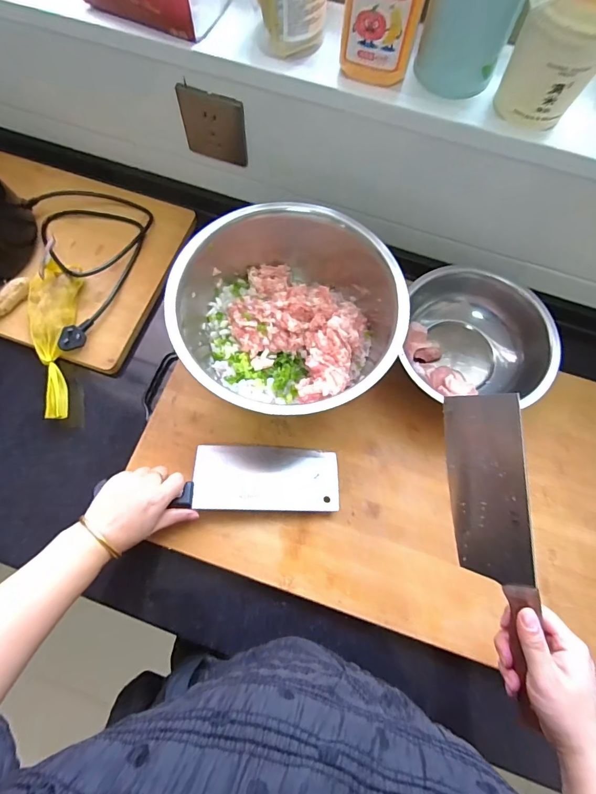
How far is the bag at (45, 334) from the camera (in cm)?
53.7
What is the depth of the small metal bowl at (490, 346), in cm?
52.1
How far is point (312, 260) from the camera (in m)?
0.436
